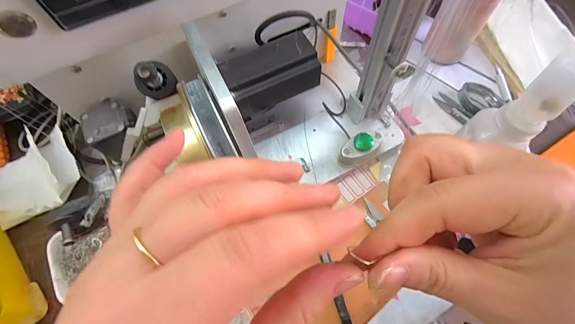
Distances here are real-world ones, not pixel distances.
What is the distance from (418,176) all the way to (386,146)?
27.8 centimetres

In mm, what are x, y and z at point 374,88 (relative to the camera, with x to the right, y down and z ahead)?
(99, -84, 344)

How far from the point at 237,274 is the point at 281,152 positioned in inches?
12.49

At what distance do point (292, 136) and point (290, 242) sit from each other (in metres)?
0.319

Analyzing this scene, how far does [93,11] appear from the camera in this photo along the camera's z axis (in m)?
0.214

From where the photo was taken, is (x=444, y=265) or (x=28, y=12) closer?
(x=444, y=265)

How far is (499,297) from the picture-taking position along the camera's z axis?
0.121 m

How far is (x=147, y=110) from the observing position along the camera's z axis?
24.3cm

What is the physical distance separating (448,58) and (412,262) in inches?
17.28

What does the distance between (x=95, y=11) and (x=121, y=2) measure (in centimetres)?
1.9

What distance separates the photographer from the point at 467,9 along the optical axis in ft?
1.255

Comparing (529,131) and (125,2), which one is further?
(529,131)

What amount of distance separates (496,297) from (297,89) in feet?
0.936

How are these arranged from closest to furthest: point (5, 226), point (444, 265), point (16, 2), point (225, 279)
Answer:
1. point (225, 279)
2. point (444, 265)
3. point (16, 2)
4. point (5, 226)

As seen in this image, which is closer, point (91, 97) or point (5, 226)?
point (91, 97)

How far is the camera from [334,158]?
0.394 m

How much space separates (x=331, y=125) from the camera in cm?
41.3

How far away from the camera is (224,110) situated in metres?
0.209

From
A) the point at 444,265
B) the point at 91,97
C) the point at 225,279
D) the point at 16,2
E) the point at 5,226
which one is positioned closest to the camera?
the point at 225,279

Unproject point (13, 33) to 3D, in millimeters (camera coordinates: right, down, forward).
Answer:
(-185, -87, 206)

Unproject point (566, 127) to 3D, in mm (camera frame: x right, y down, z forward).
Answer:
(386, -49, 419)

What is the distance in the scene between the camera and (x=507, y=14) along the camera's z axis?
17.19 inches

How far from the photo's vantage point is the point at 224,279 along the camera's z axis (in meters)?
0.084
